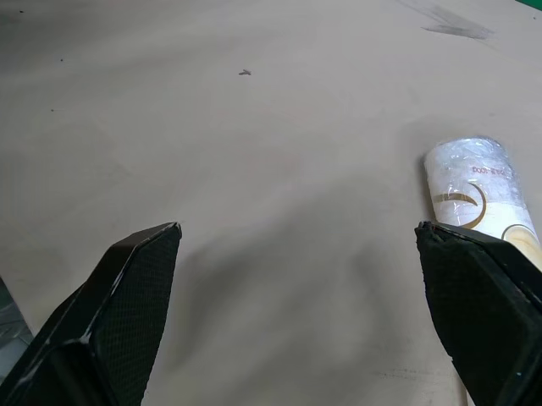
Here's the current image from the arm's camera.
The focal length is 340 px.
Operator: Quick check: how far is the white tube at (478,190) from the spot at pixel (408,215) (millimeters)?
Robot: 35 millimeters.
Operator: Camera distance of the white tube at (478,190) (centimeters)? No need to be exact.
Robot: 17 centimeters.
